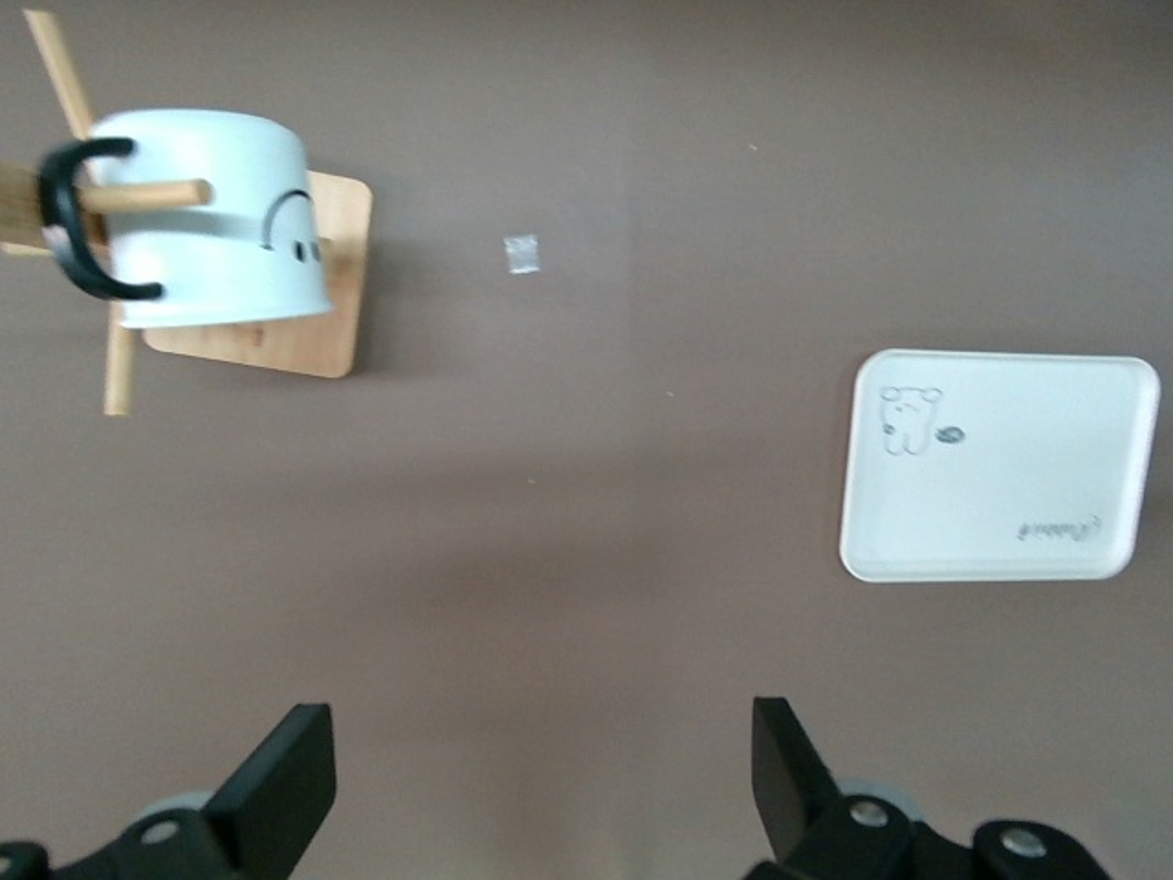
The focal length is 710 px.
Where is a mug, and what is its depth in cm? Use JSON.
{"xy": [233, 257], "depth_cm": 30.7}
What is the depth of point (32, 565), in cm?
59.3
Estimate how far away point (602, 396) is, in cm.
62.4
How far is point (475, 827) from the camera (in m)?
0.680
